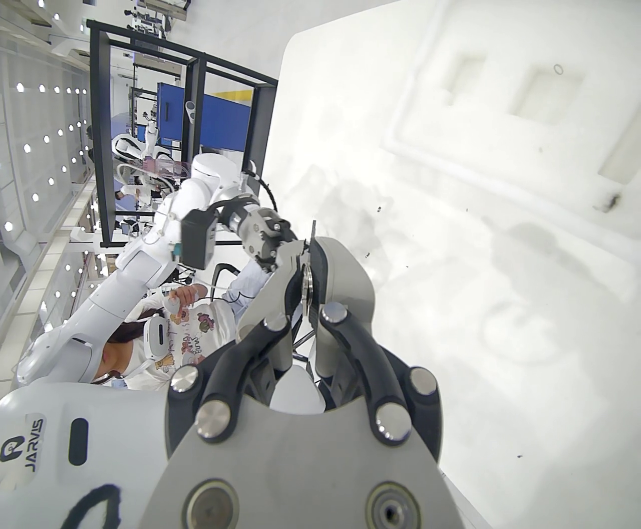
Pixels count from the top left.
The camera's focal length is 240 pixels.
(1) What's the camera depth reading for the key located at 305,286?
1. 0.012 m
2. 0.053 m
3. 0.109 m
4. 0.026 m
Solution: 3. 0.109 m
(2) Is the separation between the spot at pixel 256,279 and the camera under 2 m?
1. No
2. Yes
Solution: 2. Yes
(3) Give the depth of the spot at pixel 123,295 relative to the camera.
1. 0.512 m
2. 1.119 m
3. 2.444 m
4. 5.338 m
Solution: 1. 0.512 m
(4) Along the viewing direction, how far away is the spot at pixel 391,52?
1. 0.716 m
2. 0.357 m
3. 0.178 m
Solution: 2. 0.357 m
